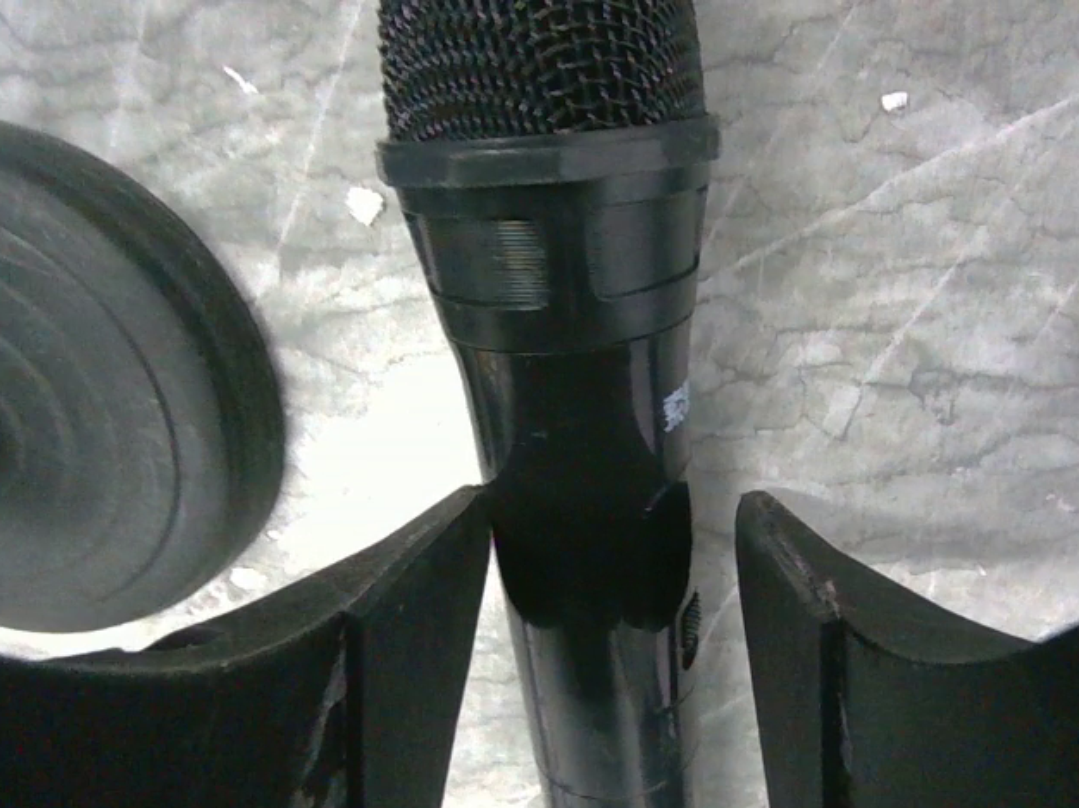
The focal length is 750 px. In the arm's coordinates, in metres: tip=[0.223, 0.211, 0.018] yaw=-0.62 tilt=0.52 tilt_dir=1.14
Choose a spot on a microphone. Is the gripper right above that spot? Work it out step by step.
Microphone: pixel (550, 150)
Spot straight below the gripper: (613, 503)
Gap right in the image ≈ -0.003 m
Gap up in the image ≈ 0.068 m
Image right, in the arm's axes = (cos(yaw), sin(yaw)) = (cos(-0.62), sin(-0.62)) = (0.814, -0.581)
Image up, in the arm's axes = (-sin(yaw), cos(yaw)) = (0.581, 0.814)
Move = gap right × image right + gap up × image up = -0.003 × (0.814, -0.581) + 0.068 × (0.581, 0.814) = (0.037, 0.057) m
Target = tip + move = (0.223, 0.211) + (0.037, 0.057) = (0.260, 0.268) m
Length of the move = √(0.037² + 0.057²) = 0.068 m
Lined up (within 0.02 m)? 0.068 ≥ 0.02, so no
